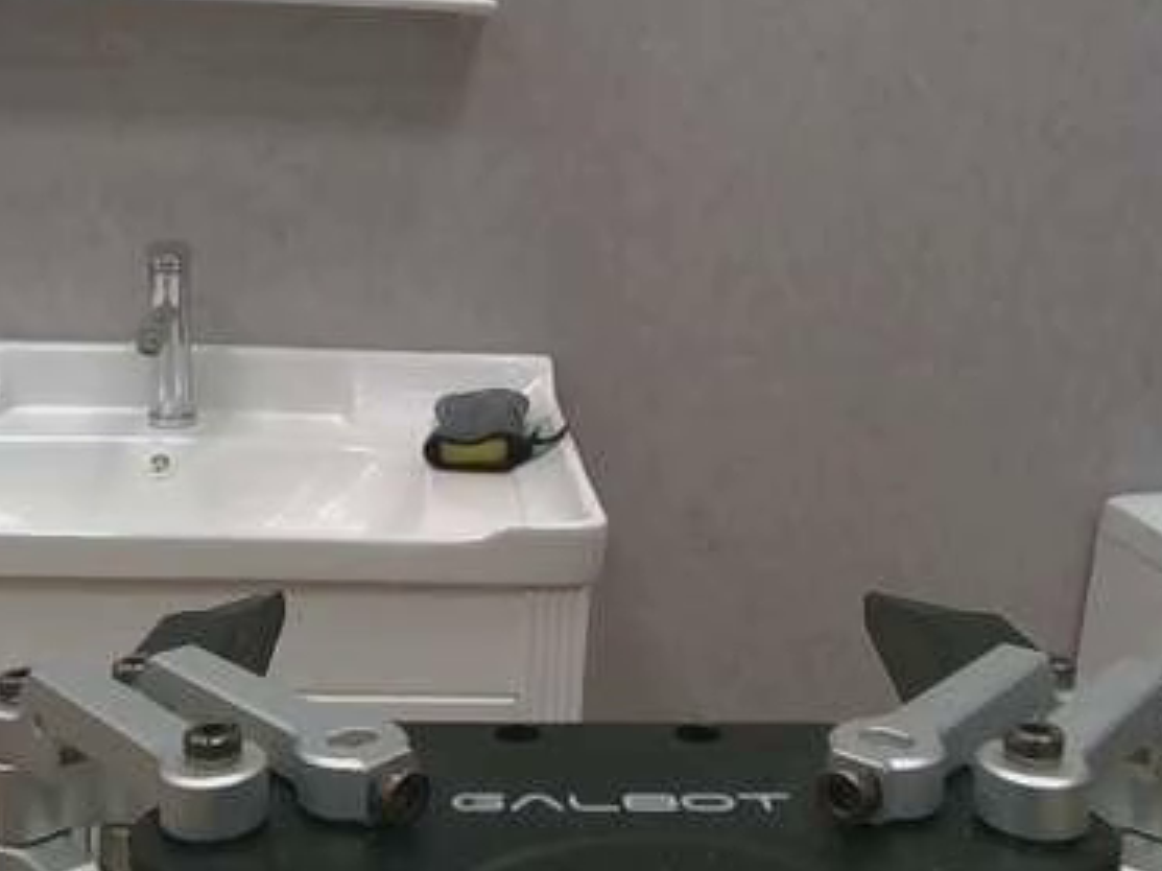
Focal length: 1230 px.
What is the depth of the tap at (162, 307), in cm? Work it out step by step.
Actual span ≈ 19.6 cm
Opposite edges: (160, 242), (168, 427)
Apparent span = √((168 − 160)² + (427 − 242)²) = 185 px
Depth = focal length × actual span / apparent span = 1230 × 19.6 / 185 = 130.3 cm
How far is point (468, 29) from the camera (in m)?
1.309
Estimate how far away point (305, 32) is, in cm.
129.5
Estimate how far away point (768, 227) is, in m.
1.378
